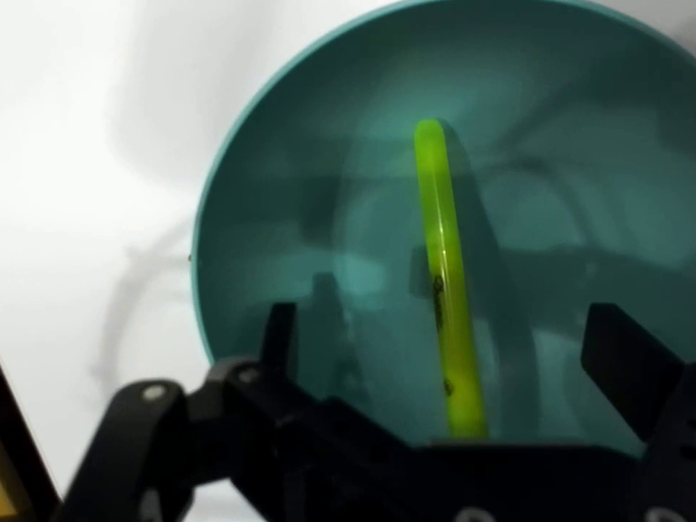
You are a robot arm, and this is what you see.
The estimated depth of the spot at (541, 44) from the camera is 6.3 in.
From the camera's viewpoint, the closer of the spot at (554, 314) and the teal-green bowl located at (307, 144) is the teal-green bowl located at (307, 144).
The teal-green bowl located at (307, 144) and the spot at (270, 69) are 1.8 in apart.
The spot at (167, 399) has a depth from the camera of 4.1 in.
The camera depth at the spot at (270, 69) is 8.3 in.
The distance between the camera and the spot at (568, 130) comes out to 7.6 in.
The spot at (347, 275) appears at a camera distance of 8.9 in.
